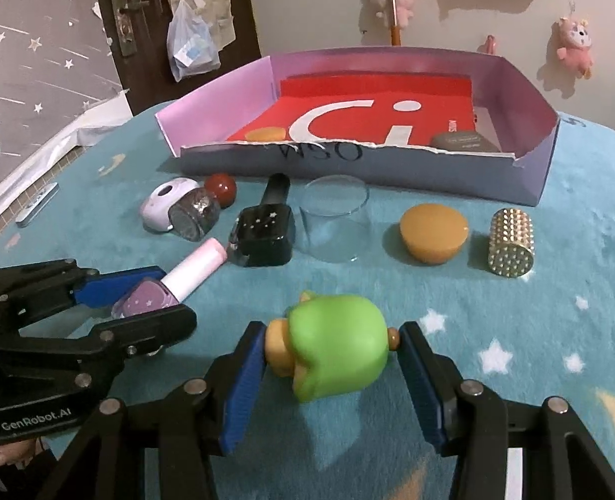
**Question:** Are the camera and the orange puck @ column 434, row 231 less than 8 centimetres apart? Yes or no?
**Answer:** No

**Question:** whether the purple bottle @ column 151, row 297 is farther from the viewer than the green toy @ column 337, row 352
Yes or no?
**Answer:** Yes

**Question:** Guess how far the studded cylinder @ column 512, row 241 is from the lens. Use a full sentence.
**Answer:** The camera's distance to the studded cylinder @ column 512, row 241 comes out to 12.3 centimetres.

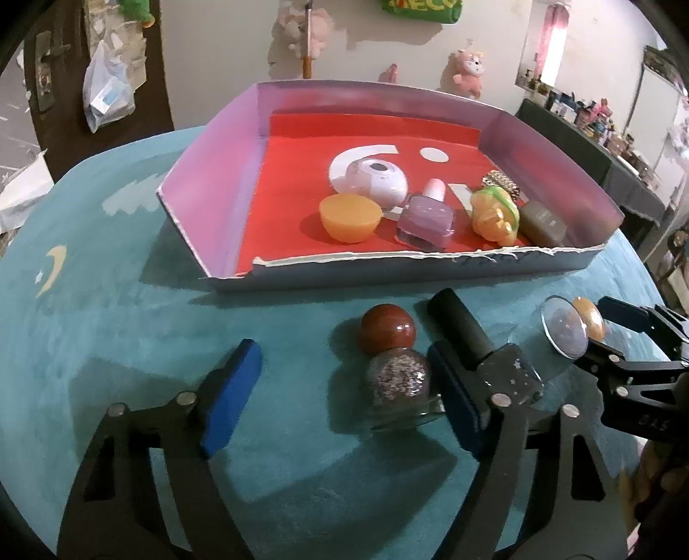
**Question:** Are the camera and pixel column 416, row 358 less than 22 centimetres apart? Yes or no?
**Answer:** Yes

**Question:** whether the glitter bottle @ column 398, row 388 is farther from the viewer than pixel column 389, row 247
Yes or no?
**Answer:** No

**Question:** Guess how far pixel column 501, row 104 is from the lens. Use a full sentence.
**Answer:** The camera's distance to pixel column 501, row 104 comes out to 101.3 centimetres.

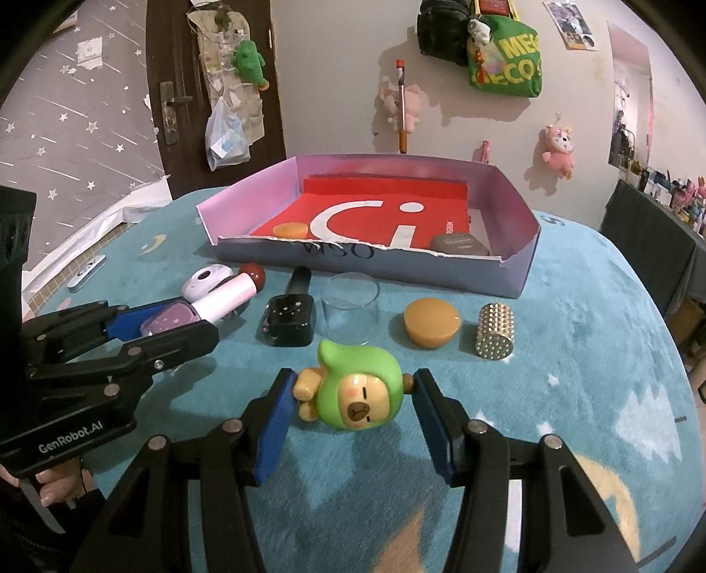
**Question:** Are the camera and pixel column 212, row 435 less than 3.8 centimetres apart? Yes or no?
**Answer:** No

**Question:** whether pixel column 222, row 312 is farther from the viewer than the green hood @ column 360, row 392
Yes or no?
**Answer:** Yes

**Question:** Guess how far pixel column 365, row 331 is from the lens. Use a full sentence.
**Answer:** The camera's distance to pixel column 365, row 331 comes out to 17.3 centimetres.

